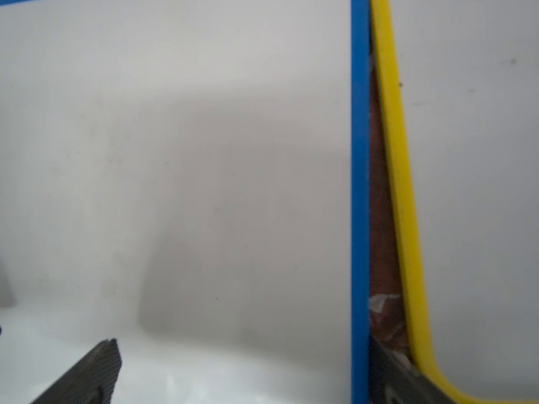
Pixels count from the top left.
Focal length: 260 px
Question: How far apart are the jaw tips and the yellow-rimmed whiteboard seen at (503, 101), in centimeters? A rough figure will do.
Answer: I estimate 12 cm.

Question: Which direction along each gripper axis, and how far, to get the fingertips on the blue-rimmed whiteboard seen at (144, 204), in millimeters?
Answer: Move 42 mm left, 35 mm up and 40 mm forward.

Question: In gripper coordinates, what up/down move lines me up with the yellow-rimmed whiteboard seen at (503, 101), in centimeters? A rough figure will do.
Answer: The gripper should go 8 cm up.

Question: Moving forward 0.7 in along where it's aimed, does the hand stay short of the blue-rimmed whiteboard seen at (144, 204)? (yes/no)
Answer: yes

